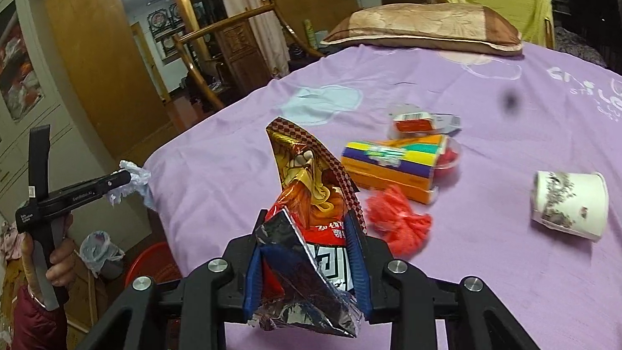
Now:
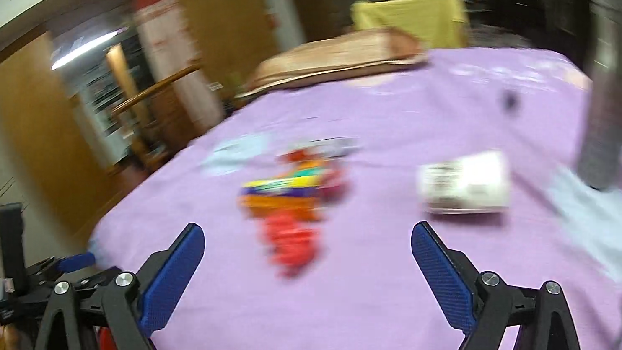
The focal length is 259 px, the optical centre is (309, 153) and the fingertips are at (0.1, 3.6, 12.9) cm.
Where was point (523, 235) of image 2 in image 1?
[601, 268]
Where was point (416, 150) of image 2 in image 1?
[519, 148]
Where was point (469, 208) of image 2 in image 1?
[571, 229]
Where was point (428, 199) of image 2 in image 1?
[540, 208]
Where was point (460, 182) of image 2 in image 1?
[569, 200]
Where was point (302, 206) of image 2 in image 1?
[415, 185]
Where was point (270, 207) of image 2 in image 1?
[374, 177]
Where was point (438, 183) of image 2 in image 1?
[552, 195]
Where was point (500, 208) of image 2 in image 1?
[594, 237]
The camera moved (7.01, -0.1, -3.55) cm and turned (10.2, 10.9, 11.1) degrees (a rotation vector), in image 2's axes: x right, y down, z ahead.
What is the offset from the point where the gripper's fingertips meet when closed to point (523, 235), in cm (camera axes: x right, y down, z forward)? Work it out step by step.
Same point in image 1: (601, 268)
Lens distortion: too large to triangulate
Depth by eye ~ 16.5 cm
Right of the camera ~ 19.5 cm
Down from the camera ~ 7.5 cm
From the fingertips = (right, down, depth) - fingertips = (19.5, 7.5, 16.5) - (0.1, 3.6, 12.9) = (19.4, 3.9, 3.6) cm
Between the fingers? no
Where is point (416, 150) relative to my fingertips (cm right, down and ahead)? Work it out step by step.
Same point in image 1: (519, 148)
Lens distortion: too large to triangulate
Depth by eye ~ 33.0 cm
Right of the camera ~ 14.5 cm
Down from the camera ~ -0.3 cm
From the fingertips = (right, down, depth) - fingertips = (14.5, -0.3, 33.0) - (0.1, 3.6, 12.9) = (14.4, -3.9, 20.1) cm
Between the fingers? no
